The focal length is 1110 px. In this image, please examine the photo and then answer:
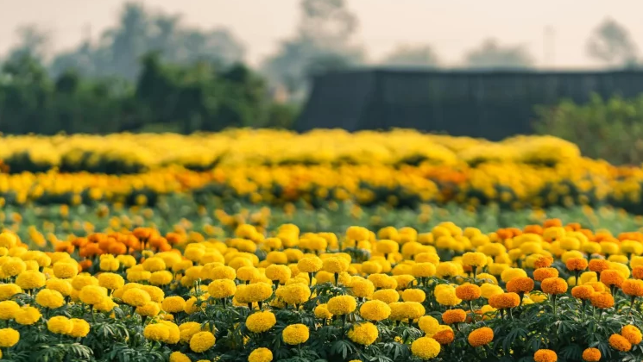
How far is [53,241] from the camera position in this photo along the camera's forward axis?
789cm

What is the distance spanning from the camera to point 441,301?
16.2ft

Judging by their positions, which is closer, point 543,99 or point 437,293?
point 437,293

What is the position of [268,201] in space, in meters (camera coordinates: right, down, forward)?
(-0.56, 0.22, 11.80)

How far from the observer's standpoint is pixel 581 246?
6079 mm

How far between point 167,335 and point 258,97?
29864mm

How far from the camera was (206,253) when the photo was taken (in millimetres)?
5691

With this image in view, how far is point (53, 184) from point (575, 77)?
47.7 ft

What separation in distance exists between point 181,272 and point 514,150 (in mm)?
9604

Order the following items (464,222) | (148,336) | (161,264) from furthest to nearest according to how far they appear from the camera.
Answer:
(464,222) > (161,264) > (148,336)

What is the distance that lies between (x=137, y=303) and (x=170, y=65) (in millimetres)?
29308

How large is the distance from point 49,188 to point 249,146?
422 centimetres

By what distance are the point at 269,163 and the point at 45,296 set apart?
1002cm

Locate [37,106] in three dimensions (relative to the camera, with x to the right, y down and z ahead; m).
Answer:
(-7.91, -2.08, 30.95)

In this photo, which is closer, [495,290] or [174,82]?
[495,290]

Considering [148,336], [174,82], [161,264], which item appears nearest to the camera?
[148,336]

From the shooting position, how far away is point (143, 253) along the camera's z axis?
243 inches

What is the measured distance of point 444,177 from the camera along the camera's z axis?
12563mm

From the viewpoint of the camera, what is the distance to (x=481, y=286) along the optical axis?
512cm

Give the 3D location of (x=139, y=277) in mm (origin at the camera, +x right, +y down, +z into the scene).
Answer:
(-888, 473, 5400)

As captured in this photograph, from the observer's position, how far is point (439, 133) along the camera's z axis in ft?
77.9

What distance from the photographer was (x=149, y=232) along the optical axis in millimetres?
6388

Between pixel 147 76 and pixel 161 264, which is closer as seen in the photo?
pixel 161 264
